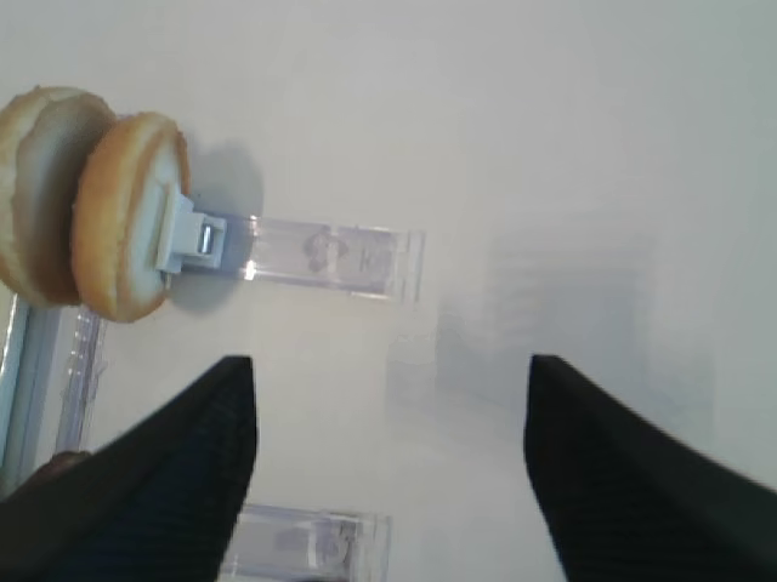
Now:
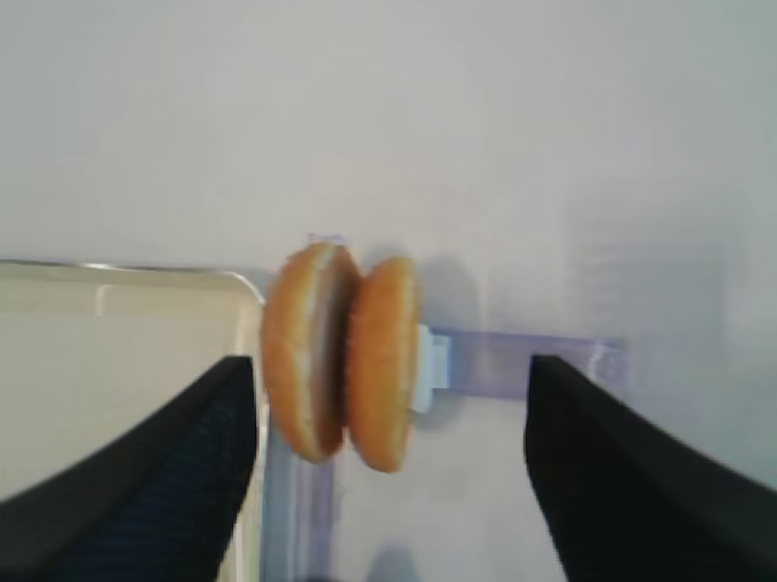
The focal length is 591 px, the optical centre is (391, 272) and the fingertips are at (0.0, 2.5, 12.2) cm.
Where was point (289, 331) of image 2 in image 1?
out of view
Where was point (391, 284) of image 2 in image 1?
[131, 125]
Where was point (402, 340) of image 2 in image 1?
[125, 174]
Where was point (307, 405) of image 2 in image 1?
[9, 225]
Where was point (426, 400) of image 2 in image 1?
[168, 257]
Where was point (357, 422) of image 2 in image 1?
[75, 257]
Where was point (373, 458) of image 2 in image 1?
[90, 297]
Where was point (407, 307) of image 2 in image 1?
[139, 145]
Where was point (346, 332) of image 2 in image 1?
[81, 172]
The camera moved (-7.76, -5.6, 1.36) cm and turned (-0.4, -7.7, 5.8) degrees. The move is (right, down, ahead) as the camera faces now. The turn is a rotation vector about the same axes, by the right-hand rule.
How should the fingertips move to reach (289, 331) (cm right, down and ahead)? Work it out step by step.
In image 1: out of view, so can't triangulate
Depth by eye ~ 21.9 cm
Right of the camera = (x - centre x) * depth / focal length = (289 - 391) * 21.9 / 591 = -3.8 cm
Down from the camera = (y - centre y) * depth / focal length = (331 - 272) * 21.9 / 591 = 2.2 cm
From the fingertips = (right, down, depth) - fingertips = (-3.8, 2.2, 21.9) - (0.0, 2.5, 12.2) = (-3.8, -0.3, 9.7) cm
Would the fingertips close on that exact spot? no
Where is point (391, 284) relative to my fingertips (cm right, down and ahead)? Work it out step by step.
In image 1: (131, 125)
Lens distortion: small
With the camera's turn undone = (131, 125) rotated by (0.4, 7.7, -5.8) degrees = (208, 150)
Shift in x = 208 - 391 = -183 px
Pixels from centre = 208 - 391 = -183 px
Depth = (focal length * move right - pixels from centre * move ahead) / shift = (591 * (-7.76) - (-183) * 1.36) / (-183) = (-4586.16 - (-248.88)) / (-183) = -4337.28 / (-183) = 23.7 cm
Right of the camera = (x - centre x) * depth / focal length = (391 - 391) * 23.7 / 591 = 0.0 cm
Down from the camera = (y - centre y) * depth / focal length = (284 - 272) * 23.7 / 591 = 0.5 cm
From the fingertips = (right, down, depth) - fingertips = (0.0, 0.5, 23.7) - (0.0, 2.5, 12.2) = (0.0, -2.0, 11.5) cm
Would the fingertips close on that exact spot? no
